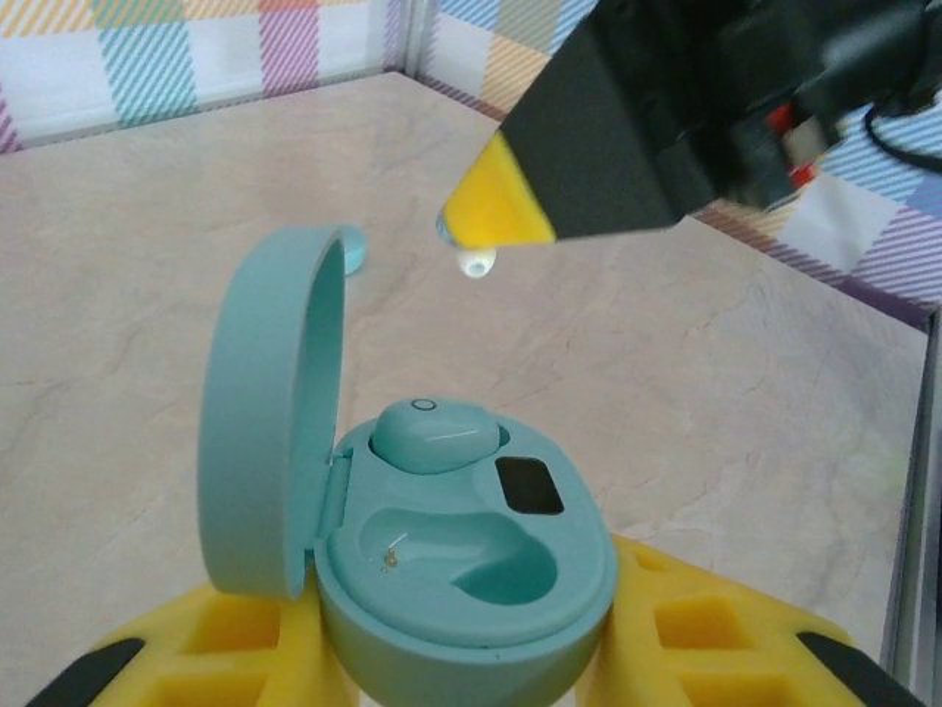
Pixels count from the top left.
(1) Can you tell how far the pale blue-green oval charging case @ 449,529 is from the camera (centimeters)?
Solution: 7.8 cm
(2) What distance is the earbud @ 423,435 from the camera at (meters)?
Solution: 0.089 m
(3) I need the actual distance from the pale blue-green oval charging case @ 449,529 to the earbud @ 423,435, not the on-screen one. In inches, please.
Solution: 0.6 in
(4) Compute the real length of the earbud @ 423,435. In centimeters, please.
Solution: 2.0 cm
